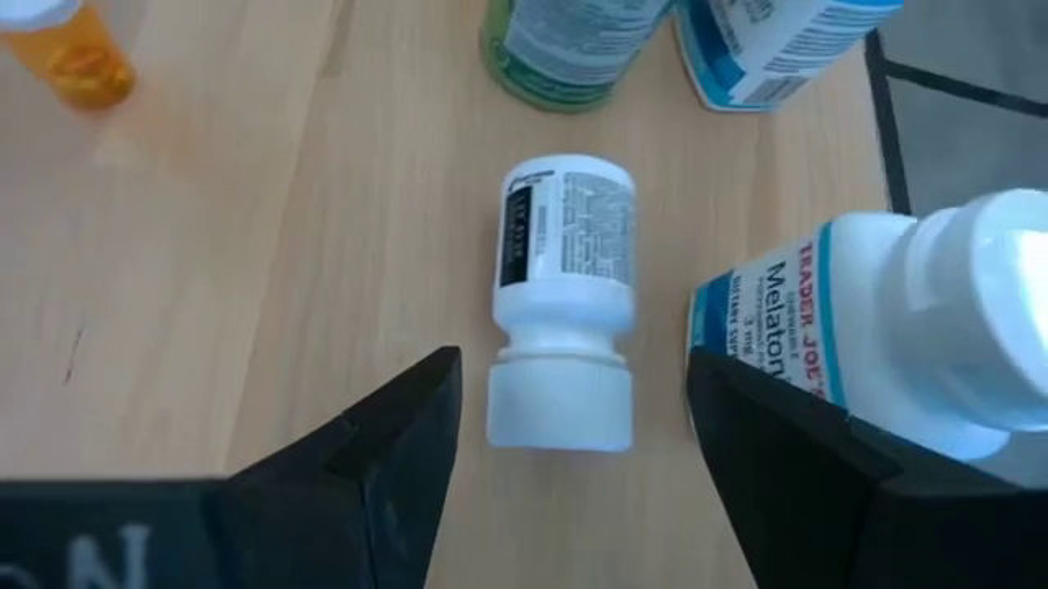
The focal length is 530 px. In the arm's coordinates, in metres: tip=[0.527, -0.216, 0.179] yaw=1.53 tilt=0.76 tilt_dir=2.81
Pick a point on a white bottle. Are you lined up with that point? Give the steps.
White bottle: pixel (560, 303)
Going straight down, the gripper lands at: (567, 383)
Offset right in the image ≈ -0.002 m
Offset up in the image ≈ 0.017 m
Image right, in the arm's axes = (cos(yaw), sin(yaw)) = (cos(1.53), sin(1.53)) = (0.041, 0.999)
Image up, in the arm's axes = (-sin(yaw), cos(yaw)) = (-0.999, 0.041)
Move = offset right · image right + offset up · image up = -0.002 · (0.041, 0.999) + 0.017 · (-0.999, 0.041) = (-0.017, -0.001) m
Goal = tip + move = (0.527, -0.216) + (-0.017, -0.001) = (0.510, -0.217) m
Length of the move = √((-0.017)² + (-0.001)²) = 0.017 m
Lined up (within 0.02 m)? 0.017 < 0.02, so yes
